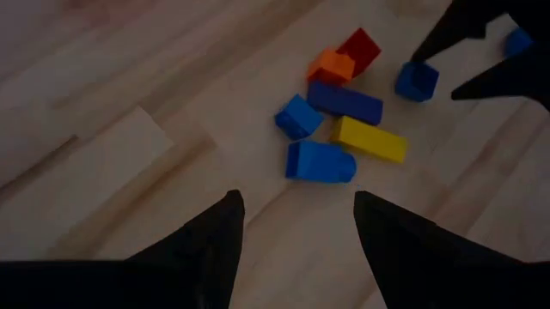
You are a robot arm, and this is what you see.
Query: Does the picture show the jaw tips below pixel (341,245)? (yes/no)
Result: No.
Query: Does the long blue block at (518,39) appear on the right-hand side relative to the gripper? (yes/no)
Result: yes
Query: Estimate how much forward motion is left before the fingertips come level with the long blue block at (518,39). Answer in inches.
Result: The fingertips would draw even with the long blue block at (518,39) after a forward move of 10.5 inches.
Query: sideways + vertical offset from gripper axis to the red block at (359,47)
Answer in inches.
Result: In the gripper's frame, pointing the fingers straight at the red block at (359,47) calls for a shift of 2.7 inches to the right and 2.5 inches up.
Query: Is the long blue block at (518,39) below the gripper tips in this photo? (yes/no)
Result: No.
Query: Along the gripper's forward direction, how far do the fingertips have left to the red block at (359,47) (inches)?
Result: Ignoring sideways offset, the red block at (359,47) is ahead of the fingertips along the gripper's pointing direction by 7.5 inches.
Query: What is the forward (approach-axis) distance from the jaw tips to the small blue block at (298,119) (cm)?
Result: The gripper's remaining advance to be level with the small blue block at (298,119) is 13.5 centimeters.
